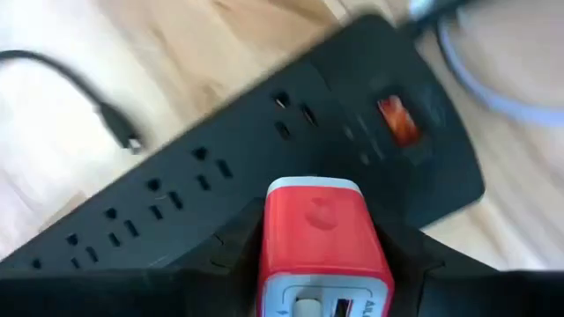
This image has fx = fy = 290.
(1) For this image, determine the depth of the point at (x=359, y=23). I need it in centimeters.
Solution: 11.6 cm
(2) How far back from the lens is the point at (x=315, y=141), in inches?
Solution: 4.8 in
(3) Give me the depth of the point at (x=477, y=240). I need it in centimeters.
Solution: 14.3 cm
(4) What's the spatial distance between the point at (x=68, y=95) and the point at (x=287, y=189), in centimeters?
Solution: 17.2 cm
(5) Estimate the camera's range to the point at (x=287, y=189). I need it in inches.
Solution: 3.4 in
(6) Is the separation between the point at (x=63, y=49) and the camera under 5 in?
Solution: Nope
